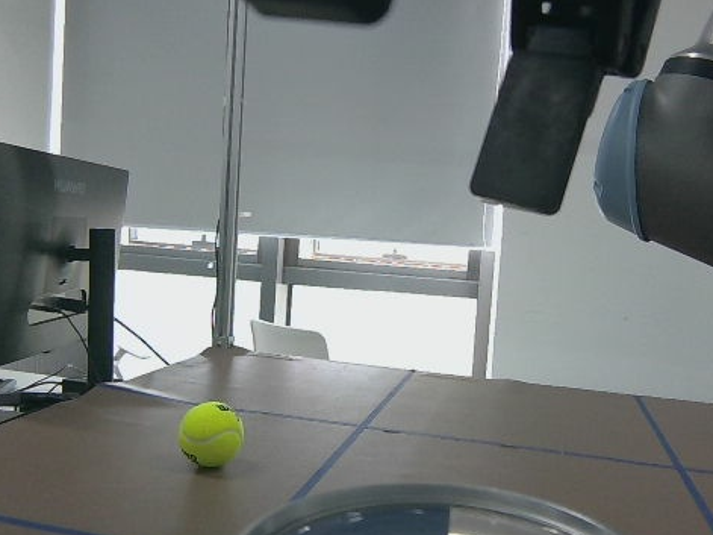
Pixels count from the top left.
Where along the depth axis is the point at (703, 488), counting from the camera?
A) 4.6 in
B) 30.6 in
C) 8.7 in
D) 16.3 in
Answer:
B
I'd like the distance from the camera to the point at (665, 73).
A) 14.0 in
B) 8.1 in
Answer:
A
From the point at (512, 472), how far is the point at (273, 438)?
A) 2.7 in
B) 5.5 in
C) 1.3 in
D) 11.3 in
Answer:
D
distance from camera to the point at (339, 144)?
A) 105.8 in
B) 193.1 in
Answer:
A
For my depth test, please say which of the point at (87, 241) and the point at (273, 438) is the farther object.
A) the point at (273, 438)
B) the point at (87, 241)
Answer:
B
